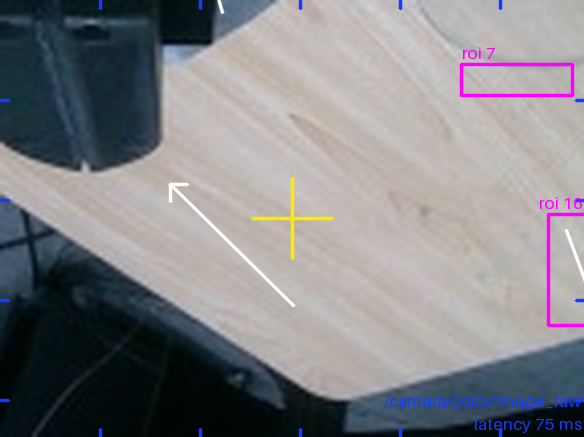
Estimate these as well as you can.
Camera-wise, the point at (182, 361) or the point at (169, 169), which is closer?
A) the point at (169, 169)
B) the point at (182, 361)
A
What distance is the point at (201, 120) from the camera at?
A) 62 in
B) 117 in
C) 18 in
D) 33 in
C
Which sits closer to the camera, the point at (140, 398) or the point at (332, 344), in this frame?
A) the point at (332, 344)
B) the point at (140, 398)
A
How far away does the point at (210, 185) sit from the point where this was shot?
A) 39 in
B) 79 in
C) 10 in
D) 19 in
D
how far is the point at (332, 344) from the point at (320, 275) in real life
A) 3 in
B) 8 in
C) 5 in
A
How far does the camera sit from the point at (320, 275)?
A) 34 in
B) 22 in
B
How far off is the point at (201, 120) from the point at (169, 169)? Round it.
2 in.
